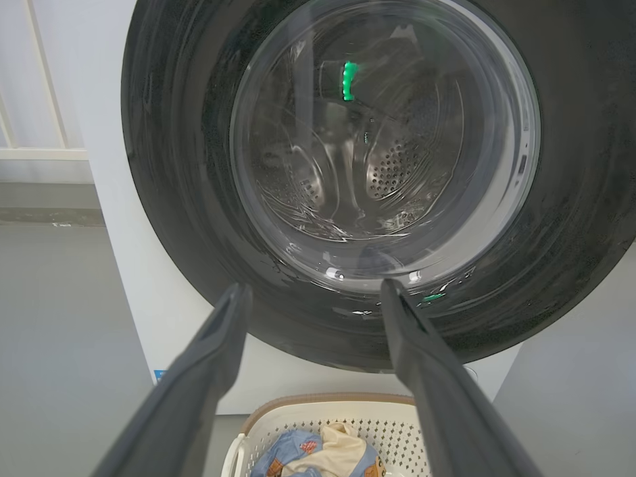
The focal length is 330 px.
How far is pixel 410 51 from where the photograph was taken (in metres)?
0.312

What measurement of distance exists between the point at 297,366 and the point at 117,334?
440 millimetres

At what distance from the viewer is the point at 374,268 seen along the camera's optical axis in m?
0.423

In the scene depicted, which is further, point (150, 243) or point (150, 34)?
point (150, 243)

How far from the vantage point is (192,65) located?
0.923 feet

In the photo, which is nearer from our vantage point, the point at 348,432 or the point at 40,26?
the point at 348,432

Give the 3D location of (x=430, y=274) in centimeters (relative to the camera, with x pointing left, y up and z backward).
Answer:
(-13.6, -4.4, -40.9)

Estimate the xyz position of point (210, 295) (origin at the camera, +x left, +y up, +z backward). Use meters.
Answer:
(0.123, -0.065, -0.390)

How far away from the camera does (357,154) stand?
380 mm

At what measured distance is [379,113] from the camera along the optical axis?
35.6 centimetres

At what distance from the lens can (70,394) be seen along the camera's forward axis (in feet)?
1.905

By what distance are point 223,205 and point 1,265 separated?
919mm

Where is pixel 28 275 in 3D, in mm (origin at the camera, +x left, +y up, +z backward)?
(743, -97, -858)

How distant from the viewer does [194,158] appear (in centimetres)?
32.8

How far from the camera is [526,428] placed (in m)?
0.565

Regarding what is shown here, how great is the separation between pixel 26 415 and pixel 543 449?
0.842 metres

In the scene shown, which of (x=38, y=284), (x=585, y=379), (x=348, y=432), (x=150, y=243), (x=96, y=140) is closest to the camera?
(x=96, y=140)

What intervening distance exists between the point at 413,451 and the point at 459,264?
0.286 m

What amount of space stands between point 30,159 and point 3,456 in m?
0.955

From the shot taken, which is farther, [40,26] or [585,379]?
[40,26]

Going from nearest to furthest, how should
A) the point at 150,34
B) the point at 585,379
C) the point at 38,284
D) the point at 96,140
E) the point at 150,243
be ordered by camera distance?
1. the point at 150,34
2. the point at 96,140
3. the point at 150,243
4. the point at 585,379
5. the point at 38,284

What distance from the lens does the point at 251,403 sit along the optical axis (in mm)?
534

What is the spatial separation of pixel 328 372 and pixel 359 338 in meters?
0.131
